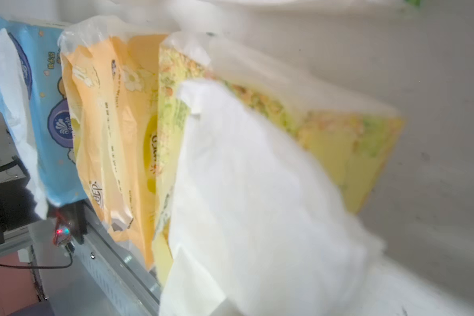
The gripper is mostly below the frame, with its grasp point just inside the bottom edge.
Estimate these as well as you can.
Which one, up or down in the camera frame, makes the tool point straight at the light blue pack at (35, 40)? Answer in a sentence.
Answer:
For the jaws to point directly at the light blue pack at (35, 40), the camera frame direction is up.
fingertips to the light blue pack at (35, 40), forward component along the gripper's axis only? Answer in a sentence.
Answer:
Along the tool axis, the light blue pack at (35, 40) sits beyond the tool tip by 13.3 cm.
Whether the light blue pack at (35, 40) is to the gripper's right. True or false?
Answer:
False.
